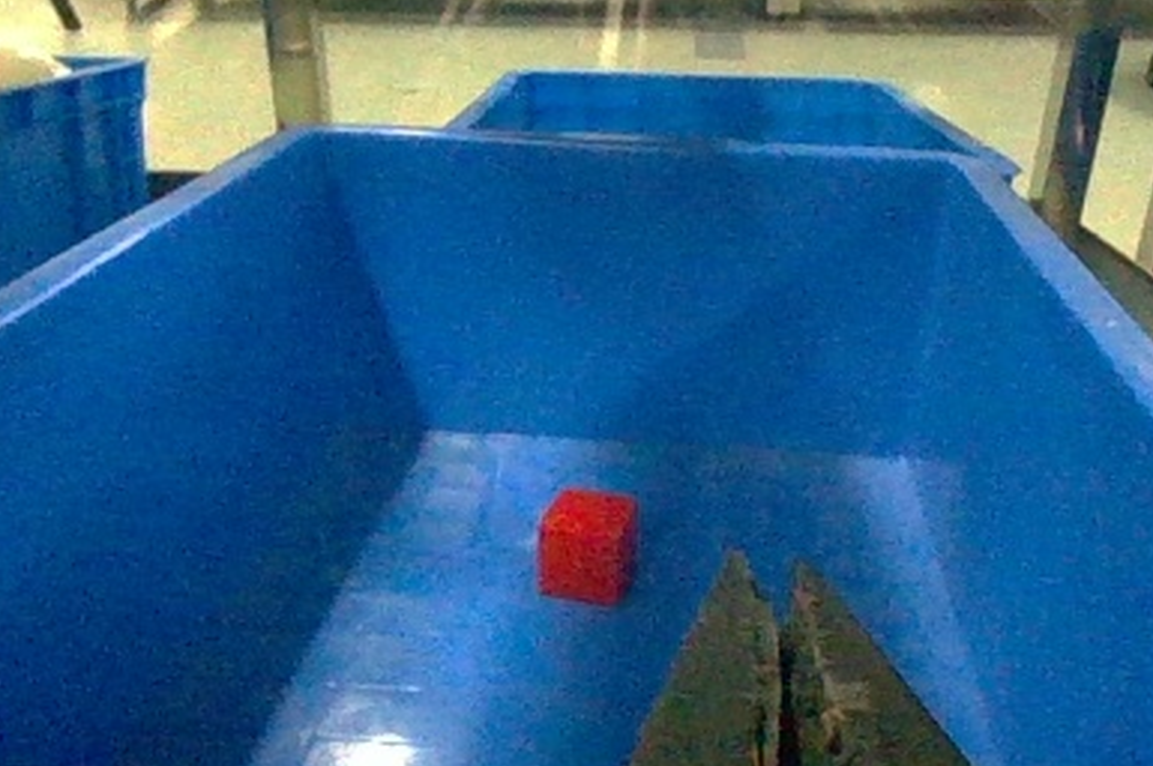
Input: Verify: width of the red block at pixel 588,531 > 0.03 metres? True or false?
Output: true
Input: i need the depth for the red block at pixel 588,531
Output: 51.2 centimetres
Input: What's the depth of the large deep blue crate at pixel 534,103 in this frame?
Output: 99.9 centimetres
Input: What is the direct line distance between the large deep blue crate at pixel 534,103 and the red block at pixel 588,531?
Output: 56.3 centimetres
